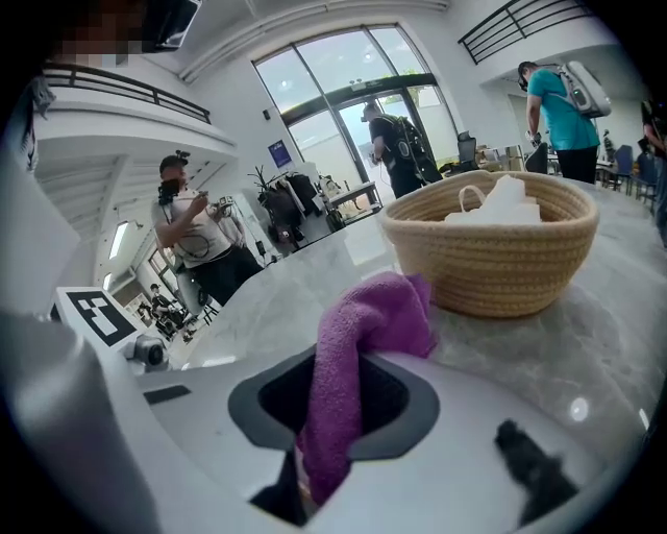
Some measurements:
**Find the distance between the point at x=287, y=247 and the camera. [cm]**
290.8

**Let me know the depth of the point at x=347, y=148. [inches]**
107.6

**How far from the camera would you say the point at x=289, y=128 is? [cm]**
248.0

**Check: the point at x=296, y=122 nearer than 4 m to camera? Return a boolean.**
True

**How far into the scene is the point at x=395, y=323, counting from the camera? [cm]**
9.1

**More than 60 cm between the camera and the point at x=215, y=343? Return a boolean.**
False

